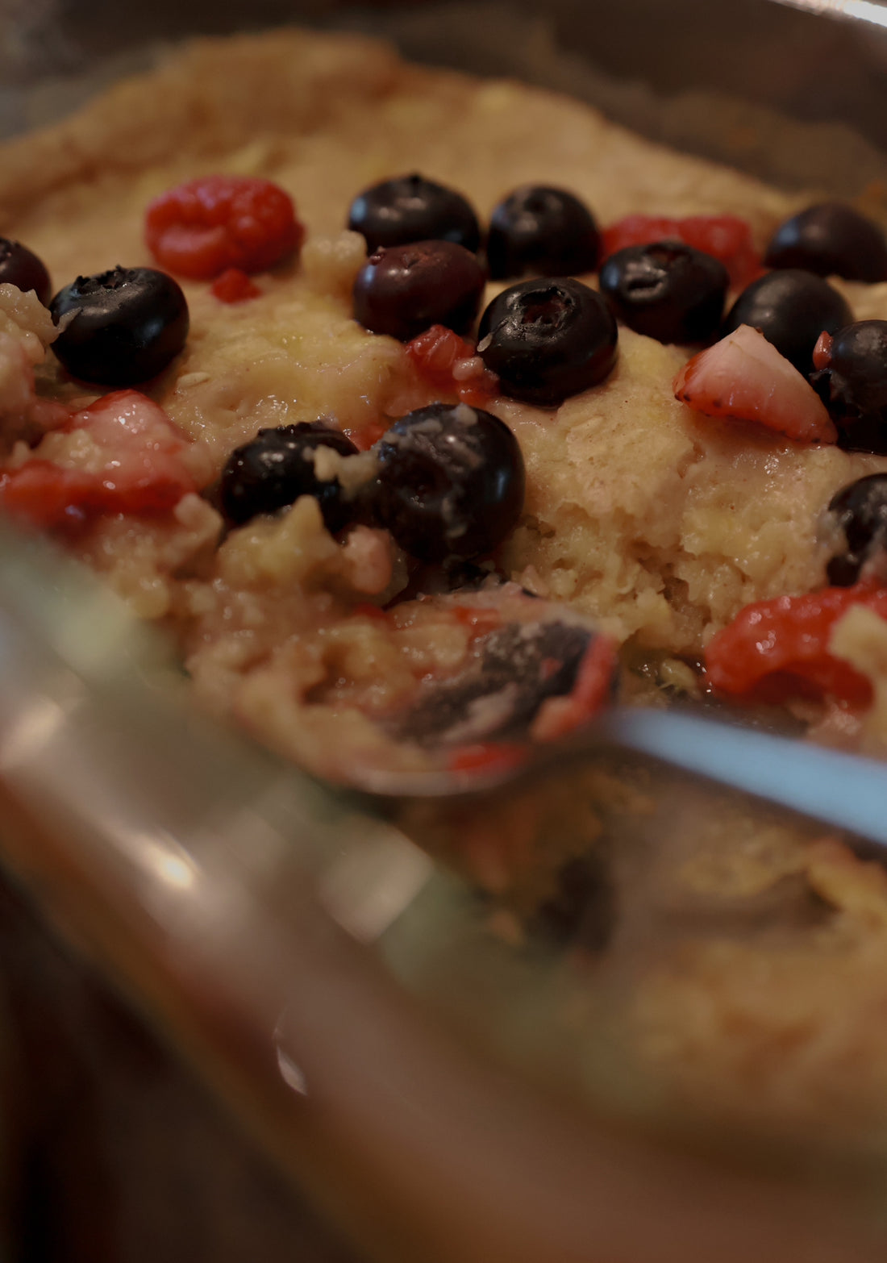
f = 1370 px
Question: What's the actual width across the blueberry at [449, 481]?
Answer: Around 1.5 cm.

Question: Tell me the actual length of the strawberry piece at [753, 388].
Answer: Around 1.7 cm.

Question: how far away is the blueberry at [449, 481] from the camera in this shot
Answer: Around 13.3 cm.

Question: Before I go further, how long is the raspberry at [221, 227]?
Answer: Around 2.0 cm.

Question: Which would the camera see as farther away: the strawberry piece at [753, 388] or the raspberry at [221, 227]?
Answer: The raspberry.

